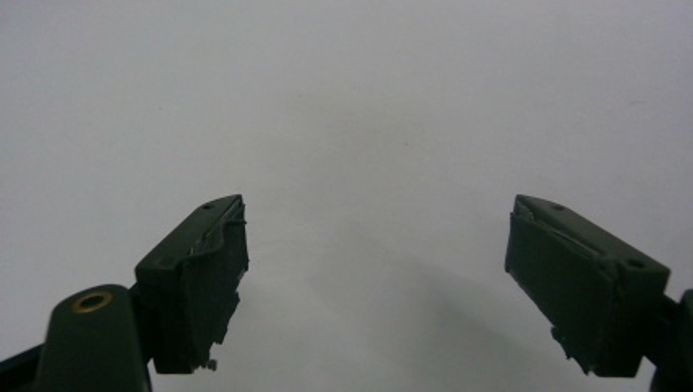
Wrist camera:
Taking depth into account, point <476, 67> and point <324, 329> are 14 cm apart.
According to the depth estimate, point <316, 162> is 15 cm from the camera.
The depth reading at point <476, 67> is 18 cm.
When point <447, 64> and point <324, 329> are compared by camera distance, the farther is point <447, 64>.
